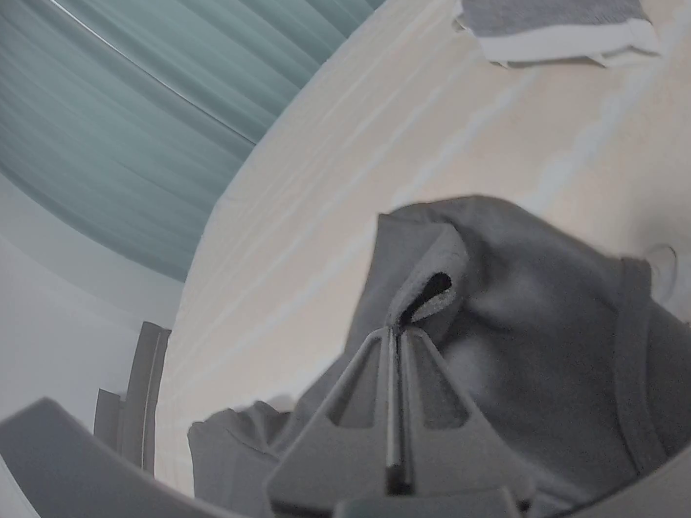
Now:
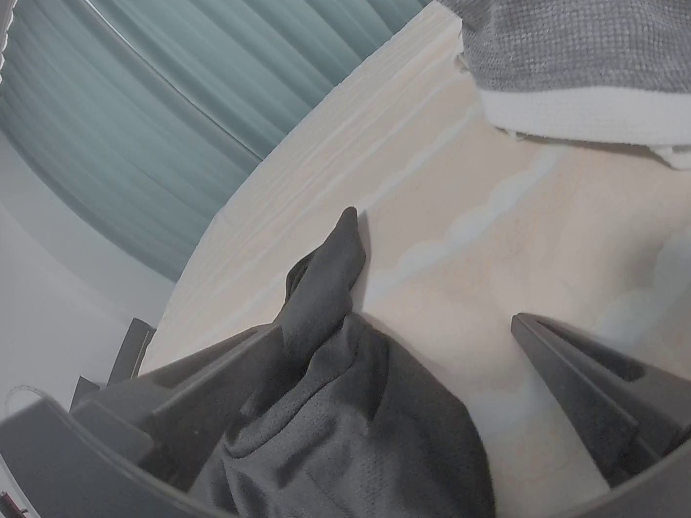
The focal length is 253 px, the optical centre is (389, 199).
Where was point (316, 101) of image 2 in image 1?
[305, 77]
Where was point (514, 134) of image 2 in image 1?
[506, 64]
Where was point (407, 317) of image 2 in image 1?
[456, 178]
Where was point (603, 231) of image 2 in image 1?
[567, 103]
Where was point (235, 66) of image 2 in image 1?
[220, 54]
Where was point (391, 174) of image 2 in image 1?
[416, 107]
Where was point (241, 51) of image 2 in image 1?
[225, 38]
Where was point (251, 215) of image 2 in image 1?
[268, 182]
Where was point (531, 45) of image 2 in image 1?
[512, 5]
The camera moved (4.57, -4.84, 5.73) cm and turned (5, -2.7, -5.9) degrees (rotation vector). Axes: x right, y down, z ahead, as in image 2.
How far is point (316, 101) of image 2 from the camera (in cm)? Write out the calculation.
In image 1: (305, 77)
Lens distortion: too large to triangulate
Depth by eye ≈ 123.3 cm
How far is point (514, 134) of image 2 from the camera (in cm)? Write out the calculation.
In image 1: (506, 64)
Lens distortion: too large to triangulate
Depth by eye ≈ 13.0 cm
